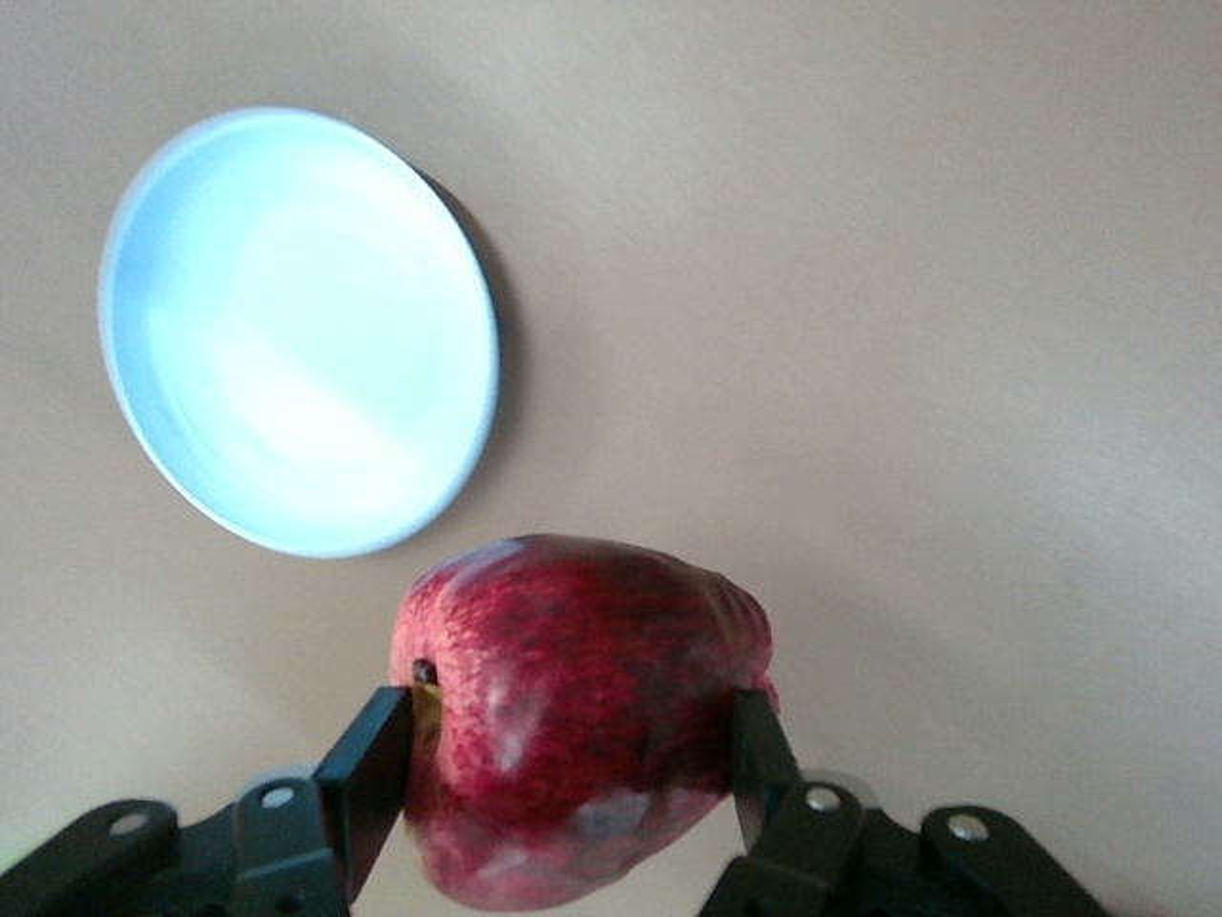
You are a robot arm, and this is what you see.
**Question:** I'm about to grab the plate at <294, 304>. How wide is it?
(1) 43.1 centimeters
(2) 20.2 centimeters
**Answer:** (2) 20.2 centimeters

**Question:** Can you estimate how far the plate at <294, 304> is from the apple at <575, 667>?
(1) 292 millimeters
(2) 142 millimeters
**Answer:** (1) 292 millimeters

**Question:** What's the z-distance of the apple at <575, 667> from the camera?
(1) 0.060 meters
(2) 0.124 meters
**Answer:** (2) 0.124 meters

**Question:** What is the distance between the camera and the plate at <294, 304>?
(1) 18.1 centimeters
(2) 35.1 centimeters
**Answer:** (2) 35.1 centimeters

